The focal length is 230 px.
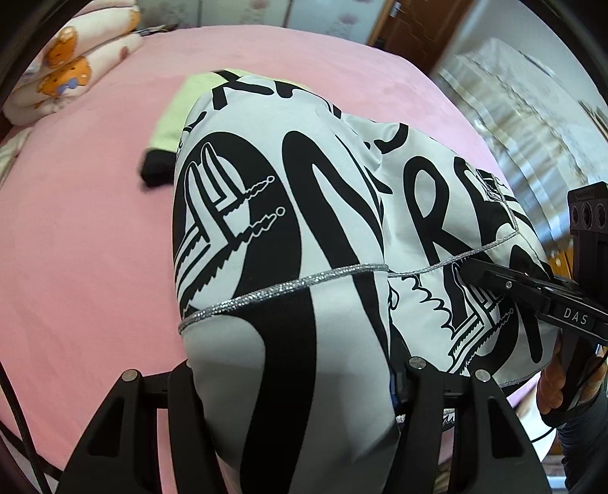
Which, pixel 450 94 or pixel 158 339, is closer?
pixel 158 339

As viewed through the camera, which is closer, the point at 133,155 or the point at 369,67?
the point at 133,155

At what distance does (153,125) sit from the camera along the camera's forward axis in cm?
34.2

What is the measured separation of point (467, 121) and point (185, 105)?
1.018 meters

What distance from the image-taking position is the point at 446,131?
0.566 metres

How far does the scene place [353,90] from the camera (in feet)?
1.749

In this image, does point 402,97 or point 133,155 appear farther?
point 402,97

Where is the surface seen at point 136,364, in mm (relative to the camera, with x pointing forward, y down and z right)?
(204, 128, -199)

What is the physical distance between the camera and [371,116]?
1.592 feet

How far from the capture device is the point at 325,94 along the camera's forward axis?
0.486 meters

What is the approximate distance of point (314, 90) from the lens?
19.15 inches

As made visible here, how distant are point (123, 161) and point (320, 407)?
0.466 metres

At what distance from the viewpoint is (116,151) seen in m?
0.310

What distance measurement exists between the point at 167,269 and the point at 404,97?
83.5cm

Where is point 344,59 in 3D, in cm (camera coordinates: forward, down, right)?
(65.7, -77.9, 16.0)

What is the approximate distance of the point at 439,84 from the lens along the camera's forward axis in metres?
1.173

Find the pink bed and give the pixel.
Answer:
[76,228]

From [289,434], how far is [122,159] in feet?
1.552
